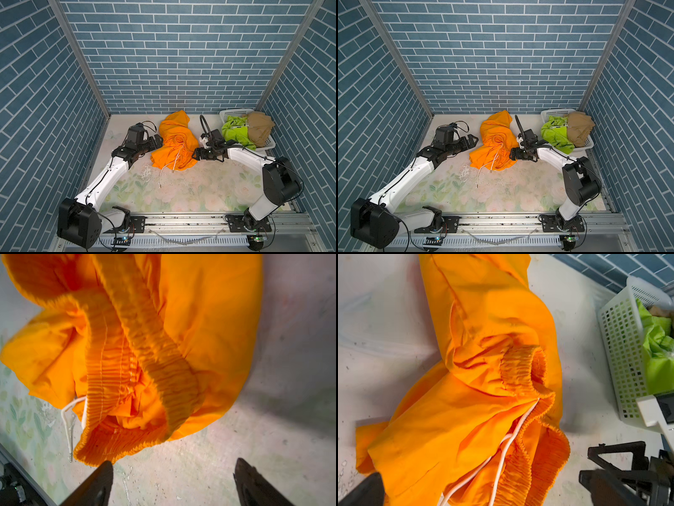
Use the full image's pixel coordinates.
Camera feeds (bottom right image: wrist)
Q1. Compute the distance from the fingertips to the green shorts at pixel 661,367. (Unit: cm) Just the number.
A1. 44.6

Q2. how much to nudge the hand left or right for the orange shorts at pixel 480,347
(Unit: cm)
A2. 0.7 left

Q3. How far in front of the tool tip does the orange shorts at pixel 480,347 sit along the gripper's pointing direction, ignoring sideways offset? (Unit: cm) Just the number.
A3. 18.4

